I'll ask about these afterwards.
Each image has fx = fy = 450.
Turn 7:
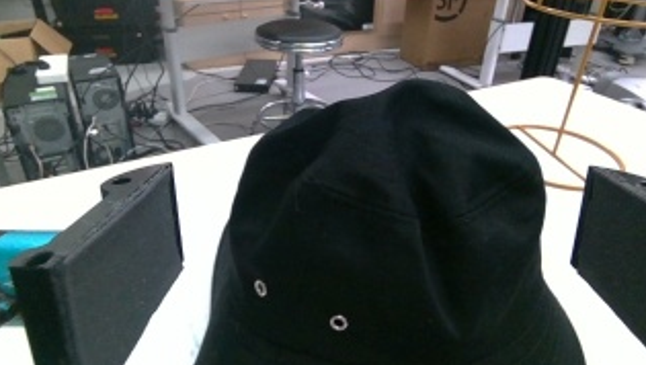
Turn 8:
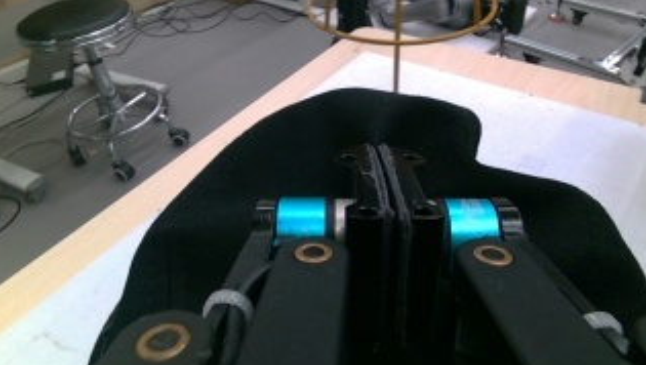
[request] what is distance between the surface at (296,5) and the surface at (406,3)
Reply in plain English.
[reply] Around 0.59 m.
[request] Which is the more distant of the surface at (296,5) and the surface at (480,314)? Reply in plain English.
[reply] The more distant is the surface at (296,5).
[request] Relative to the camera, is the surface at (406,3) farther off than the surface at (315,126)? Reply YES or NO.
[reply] YES
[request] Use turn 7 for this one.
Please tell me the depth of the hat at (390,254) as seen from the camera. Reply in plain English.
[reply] 0.20 m.
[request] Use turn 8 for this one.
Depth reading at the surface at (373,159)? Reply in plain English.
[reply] The depth is 0.11 m.
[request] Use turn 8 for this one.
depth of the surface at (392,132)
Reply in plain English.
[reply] The surface at (392,132) sits about 0.17 m away.
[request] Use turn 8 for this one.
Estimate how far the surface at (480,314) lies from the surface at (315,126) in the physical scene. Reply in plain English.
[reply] About 0.11 m apart.
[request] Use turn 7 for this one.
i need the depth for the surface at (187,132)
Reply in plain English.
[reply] Estimated at 1.83 m.
